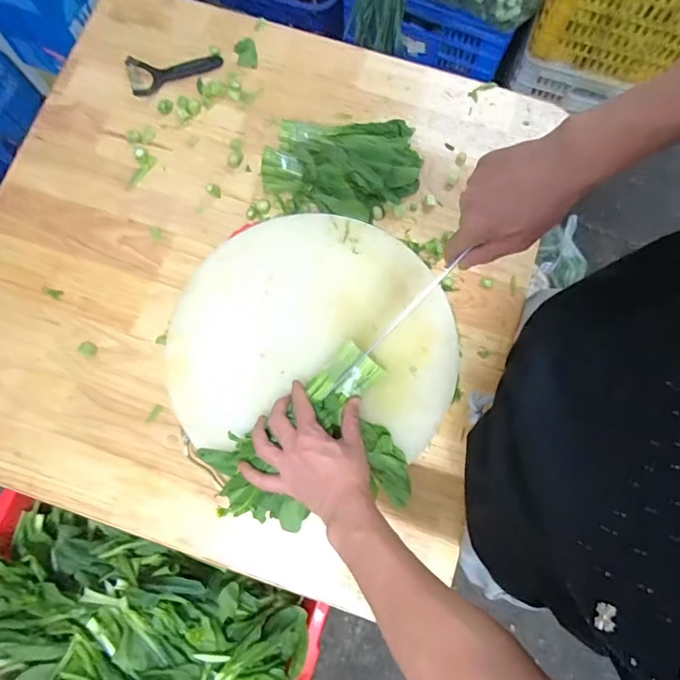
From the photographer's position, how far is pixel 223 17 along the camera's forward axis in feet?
2.489

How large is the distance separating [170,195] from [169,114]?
0.427 feet

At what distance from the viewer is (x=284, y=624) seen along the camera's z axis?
0.733 metres

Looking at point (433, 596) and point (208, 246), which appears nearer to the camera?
point (433, 596)

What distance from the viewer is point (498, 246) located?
430 millimetres

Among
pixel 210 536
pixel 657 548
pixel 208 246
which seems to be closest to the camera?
pixel 657 548

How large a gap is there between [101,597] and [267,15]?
5.254ft

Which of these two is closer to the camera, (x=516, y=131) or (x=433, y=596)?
(x=433, y=596)

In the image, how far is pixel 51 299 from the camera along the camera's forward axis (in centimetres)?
65.1

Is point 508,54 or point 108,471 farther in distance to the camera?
point 508,54

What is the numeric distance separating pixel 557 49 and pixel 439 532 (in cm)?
121.1

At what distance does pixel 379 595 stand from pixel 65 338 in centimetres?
52.6

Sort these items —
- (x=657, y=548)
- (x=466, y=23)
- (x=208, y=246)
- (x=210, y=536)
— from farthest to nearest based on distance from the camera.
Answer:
(x=466, y=23) > (x=208, y=246) > (x=210, y=536) > (x=657, y=548)

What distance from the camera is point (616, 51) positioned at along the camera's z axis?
44.16 inches

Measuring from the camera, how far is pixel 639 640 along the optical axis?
238 millimetres

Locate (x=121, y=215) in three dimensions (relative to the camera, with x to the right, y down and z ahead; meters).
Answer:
(-0.316, -0.179, 0.680)

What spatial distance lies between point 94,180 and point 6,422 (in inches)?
14.15

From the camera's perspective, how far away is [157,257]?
0.668 meters

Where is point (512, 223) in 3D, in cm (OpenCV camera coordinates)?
(14.8, -10.0, 40.3)

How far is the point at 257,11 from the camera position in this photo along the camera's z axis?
1465 millimetres

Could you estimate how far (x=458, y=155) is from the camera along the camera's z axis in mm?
699

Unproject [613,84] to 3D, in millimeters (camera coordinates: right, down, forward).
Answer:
(691, -647, 1190)

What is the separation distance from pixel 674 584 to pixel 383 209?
0.543m
